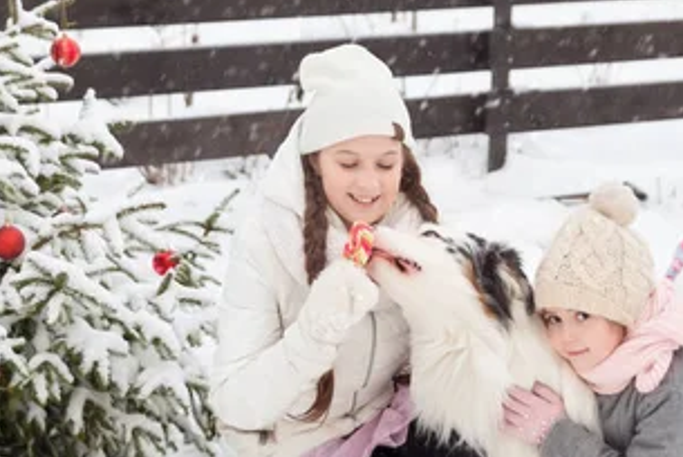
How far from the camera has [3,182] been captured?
10.5 feet

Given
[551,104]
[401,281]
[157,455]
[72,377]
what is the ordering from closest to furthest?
[401,281] → [72,377] → [157,455] → [551,104]

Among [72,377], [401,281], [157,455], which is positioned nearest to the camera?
[401,281]

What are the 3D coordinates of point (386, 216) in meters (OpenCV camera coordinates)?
(0.10, -0.03, 3.00)

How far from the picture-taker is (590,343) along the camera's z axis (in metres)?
2.75

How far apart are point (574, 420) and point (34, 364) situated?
1.23m

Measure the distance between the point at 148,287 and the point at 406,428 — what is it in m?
0.78

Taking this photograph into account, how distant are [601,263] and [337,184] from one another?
604mm

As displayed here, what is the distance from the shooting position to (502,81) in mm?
7063

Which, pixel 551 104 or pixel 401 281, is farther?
pixel 551 104

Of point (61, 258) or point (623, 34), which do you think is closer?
point (61, 258)

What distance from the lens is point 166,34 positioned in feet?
30.7

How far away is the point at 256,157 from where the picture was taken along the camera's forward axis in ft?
24.4

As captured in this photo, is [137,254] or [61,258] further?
[137,254]

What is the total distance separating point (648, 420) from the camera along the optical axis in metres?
2.72

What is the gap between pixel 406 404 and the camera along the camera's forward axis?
3.04 metres

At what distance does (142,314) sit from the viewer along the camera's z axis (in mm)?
3247

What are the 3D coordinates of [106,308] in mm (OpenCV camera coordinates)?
(-561, 190, 3200)

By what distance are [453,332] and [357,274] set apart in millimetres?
230

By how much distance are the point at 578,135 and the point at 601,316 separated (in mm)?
5601

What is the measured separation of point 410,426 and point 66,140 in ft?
3.83

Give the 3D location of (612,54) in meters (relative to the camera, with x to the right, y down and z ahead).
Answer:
(1.49, -0.96, 7.28)

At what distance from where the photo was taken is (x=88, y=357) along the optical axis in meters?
3.12
